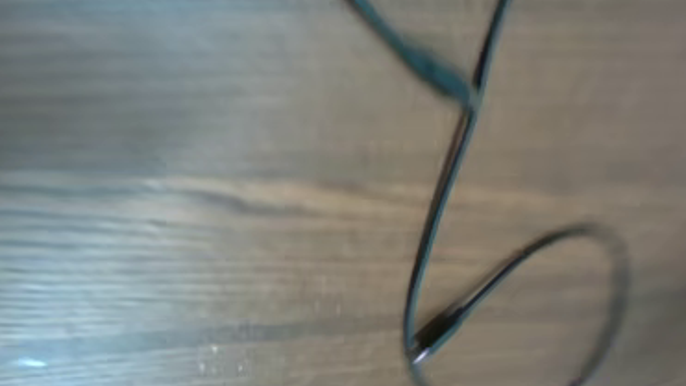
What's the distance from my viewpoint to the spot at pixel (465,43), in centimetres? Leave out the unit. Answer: 27.4
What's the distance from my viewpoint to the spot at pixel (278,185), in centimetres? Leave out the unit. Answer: 25.5
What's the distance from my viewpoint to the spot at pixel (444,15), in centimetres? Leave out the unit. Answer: 26.3
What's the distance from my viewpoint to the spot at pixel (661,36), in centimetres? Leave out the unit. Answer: 33.2
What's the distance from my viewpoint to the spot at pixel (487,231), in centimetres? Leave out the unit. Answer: 32.9
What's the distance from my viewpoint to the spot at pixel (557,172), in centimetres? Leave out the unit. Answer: 33.6
